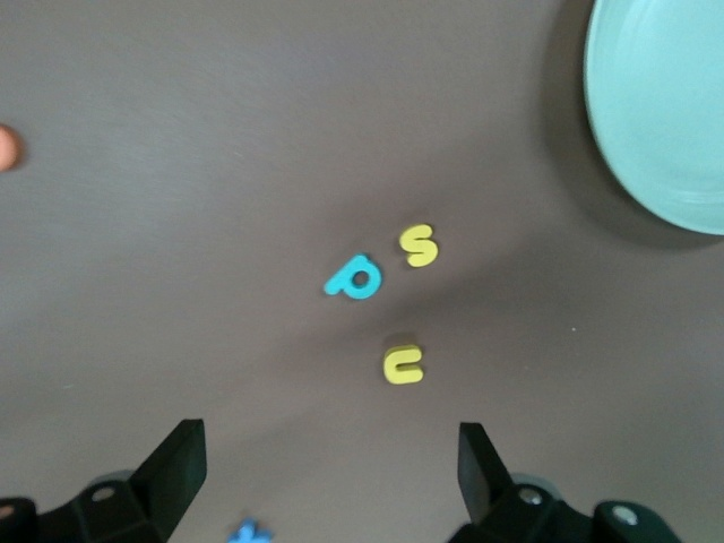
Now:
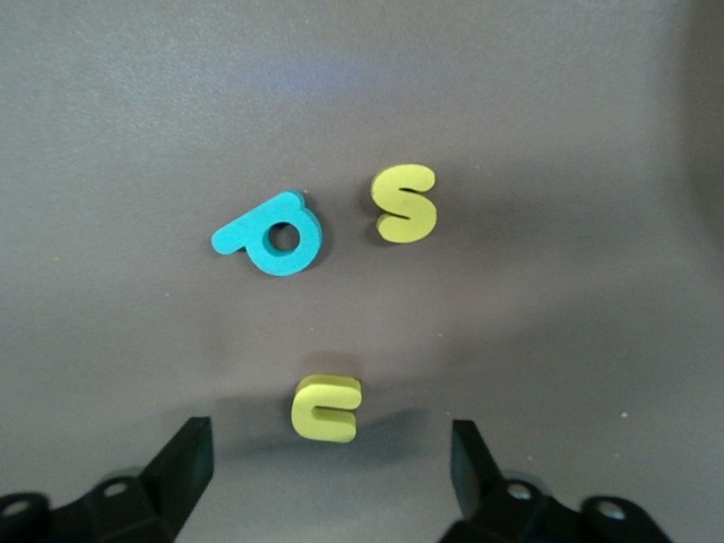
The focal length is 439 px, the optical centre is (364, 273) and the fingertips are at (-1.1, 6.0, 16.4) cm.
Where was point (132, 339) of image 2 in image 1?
[289, 352]
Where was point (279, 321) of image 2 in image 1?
[367, 323]
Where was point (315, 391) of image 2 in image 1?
[394, 356]
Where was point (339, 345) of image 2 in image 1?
[402, 328]
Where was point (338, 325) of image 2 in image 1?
[399, 317]
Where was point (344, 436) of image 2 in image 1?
[416, 377]
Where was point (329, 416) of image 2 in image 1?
[406, 368]
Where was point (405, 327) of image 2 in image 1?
[435, 310]
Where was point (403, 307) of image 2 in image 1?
[431, 299]
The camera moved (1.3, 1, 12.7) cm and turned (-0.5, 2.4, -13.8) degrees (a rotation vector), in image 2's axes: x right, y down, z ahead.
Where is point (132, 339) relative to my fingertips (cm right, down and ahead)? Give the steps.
Same point in image 1: (289, 352)
Lens distortion: small
Without the rotation = (289, 352) rotated by (0.5, -2.4, 13.8) degrees = (254, 326)
Shift in x = 254 - 132 = 122 px
Pixels from centre = 254 - 364 = -110 px
Depth = (focal length * move right - pixels from centre * move ahead) / shift = (439 * 1.3 - (-110) * 12.7) / 122 = (570.7 - (-1397)) / 122 = 1967.7 / 122 = 16.1 cm
Right of the camera = (x - centre x) * depth / focal length = (132 - 364) * 16.1 / 439 = -8.5 cm
Down from the camera = (y - centre y) * depth / focal length = (339 - 273) * 16.1 / 439 = 2.4 cm
From the fingertips = (right, down, depth) - fingertips = (-8.5, 2.4, 16.1) - (-1.1, 6.0, 16.4) = (-7.4, -3.6, -0.3) cm
Between the fingers? no
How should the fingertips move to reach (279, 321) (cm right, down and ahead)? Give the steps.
Same point in image 1: (367, 323)
Lens distortion: small
Without the rotation = (367, 323) rotated by (0.5, -2.4, 13.8) degrees = (337, 316)
Shift in x = 337 - 279 = 58 px
Pixels from centre = 337 - 364 = -27 px
Depth = (focal length * move right - pixels from centre * move ahead) / shift = (439 * 1.3 - (-27) * 12.7) / 58 = (570.7 - (-342.9)) / 58 = 913.6 / 58 = 15.8 cm
Right of the camera = (x - centre x) * depth / focal length = (279 - 364) * 15.8 / 439 = -3.1 cm
Down from the camera = (y - centre y) * depth / focal length = (321 - 273) * 15.8 / 439 = 1.7 cm
From the fingertips = (right, down, depth) - fingertips = (-3.1, 1.7, 15.8) - (-1.1, 6.0, 16.4) = (-2.0, -4.3, -0.6) cm
Between the fingers? no
